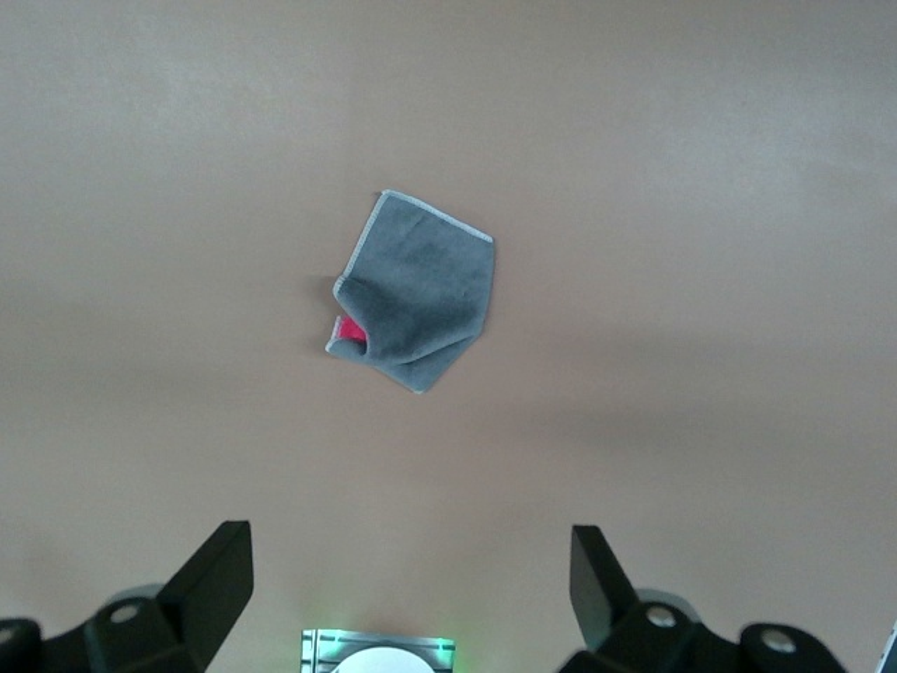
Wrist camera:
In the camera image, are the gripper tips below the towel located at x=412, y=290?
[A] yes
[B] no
A
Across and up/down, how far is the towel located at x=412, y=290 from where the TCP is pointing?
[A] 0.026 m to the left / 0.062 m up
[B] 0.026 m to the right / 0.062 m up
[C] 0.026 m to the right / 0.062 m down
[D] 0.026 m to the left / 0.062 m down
A
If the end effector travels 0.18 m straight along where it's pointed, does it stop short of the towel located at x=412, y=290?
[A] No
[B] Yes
B
